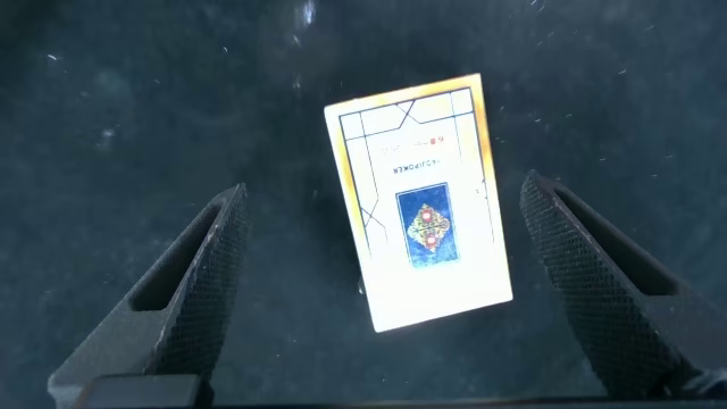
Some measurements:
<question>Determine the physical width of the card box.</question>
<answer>~5.8 centimetres</answer>
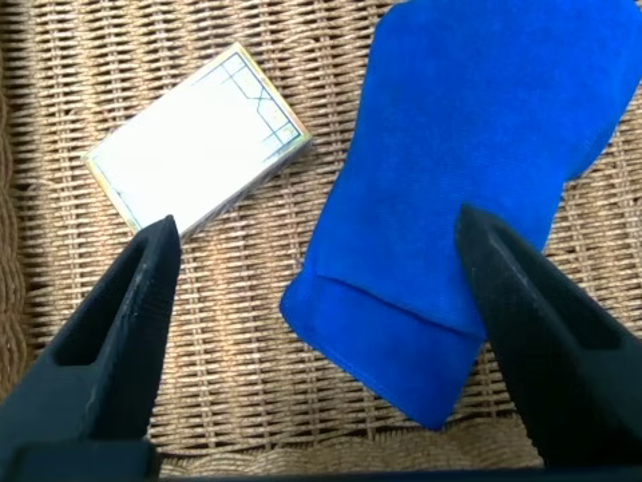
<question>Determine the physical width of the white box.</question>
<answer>~6.4 centimetres</answer>
